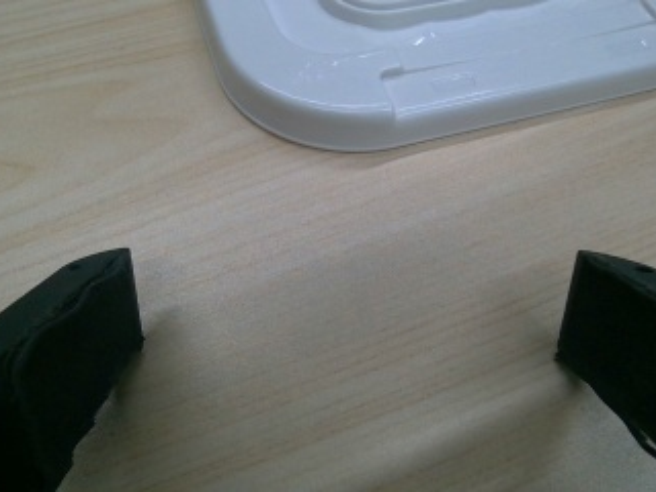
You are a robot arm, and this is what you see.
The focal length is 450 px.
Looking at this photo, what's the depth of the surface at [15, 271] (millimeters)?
104 mm
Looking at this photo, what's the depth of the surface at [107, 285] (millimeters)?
76 mm
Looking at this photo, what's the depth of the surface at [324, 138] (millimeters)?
118 mm
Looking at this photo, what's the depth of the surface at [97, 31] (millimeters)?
140 mm
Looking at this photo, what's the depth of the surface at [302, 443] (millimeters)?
90 mm
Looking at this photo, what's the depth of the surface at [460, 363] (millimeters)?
97 mm
